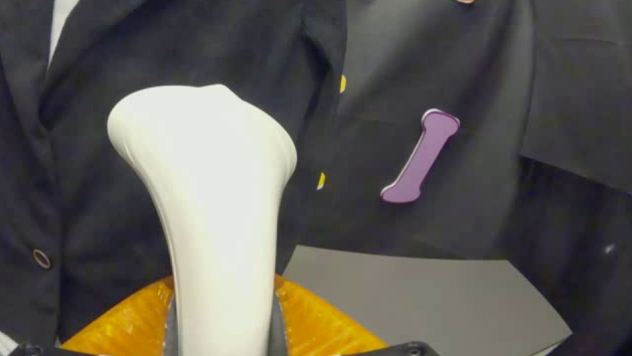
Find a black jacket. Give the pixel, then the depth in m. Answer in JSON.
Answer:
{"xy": [171, 35], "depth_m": 0.188}

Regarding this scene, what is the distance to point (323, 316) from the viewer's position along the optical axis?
0.362 ft

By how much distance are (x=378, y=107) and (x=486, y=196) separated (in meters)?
0.479

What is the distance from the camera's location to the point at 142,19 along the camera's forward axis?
0.172m

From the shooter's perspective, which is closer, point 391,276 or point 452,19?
point 391,276

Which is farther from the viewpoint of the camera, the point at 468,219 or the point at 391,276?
the point at 468,219

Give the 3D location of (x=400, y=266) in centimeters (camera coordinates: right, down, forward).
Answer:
(15.2, 17.1, 51.7)

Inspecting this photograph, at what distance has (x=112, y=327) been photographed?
8.0 centimetres

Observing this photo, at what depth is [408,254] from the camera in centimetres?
93.4

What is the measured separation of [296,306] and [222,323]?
0.100ft

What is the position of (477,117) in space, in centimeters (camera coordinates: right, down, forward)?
(46.2, -17.0, 79.2)

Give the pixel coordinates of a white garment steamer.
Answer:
(213, 224)

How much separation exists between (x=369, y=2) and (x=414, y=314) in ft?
2.314

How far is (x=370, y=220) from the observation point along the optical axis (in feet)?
2.823

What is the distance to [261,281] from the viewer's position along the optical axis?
4.57 inches

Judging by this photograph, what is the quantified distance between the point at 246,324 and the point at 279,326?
0.012m

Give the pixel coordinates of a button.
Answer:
[41,258]

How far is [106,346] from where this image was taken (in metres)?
0.069

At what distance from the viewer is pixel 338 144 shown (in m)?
0.745

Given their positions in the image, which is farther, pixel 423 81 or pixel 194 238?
pixel 423 81
